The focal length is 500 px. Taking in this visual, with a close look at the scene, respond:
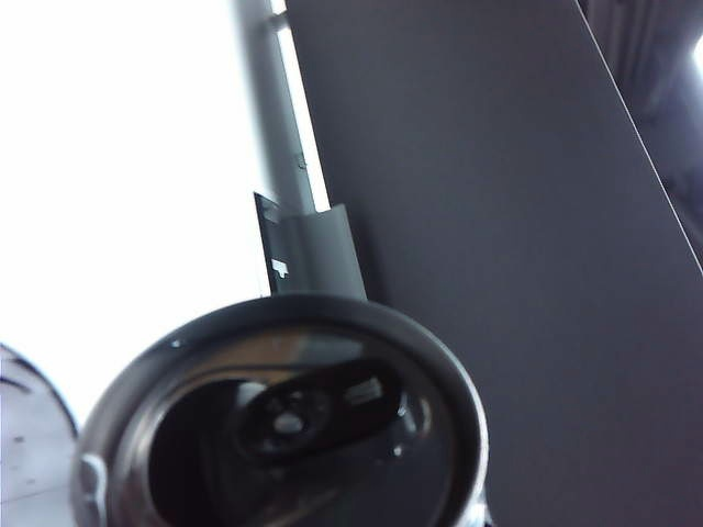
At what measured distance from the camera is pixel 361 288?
1.625 feet

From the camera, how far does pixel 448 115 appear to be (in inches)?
20.91

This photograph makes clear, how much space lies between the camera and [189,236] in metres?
0.358

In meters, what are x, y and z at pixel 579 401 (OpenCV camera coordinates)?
(0.189, 0.119, 0.428)

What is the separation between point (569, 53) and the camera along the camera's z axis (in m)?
0.495

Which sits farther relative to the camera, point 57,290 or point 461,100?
point 461,100

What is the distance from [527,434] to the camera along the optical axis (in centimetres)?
43.7

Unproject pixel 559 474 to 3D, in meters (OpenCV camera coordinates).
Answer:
(0.169, 0.179, 0.421)

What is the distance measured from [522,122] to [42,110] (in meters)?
0.408

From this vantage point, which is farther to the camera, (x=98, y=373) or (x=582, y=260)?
(x=582, y=260)

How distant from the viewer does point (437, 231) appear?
50.9 cm

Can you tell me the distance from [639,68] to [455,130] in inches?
242.84

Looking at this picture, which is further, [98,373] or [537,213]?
[537,213]

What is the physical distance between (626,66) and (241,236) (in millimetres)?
6492

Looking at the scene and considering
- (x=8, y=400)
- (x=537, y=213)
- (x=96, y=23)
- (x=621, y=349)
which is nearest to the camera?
(x=8, y=400)

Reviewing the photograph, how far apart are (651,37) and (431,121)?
19.406 ft

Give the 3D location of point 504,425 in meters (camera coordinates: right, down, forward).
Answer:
(0.130, 0.145, 0.446)

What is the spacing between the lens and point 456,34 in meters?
0.548

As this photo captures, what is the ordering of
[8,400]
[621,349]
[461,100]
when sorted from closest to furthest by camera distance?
[8,400] → [621,349] → [461,100]

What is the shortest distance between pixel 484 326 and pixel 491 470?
0.126 meters

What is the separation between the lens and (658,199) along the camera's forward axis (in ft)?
1.437

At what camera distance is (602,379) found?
42.5cm

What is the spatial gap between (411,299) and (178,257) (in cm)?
24.4
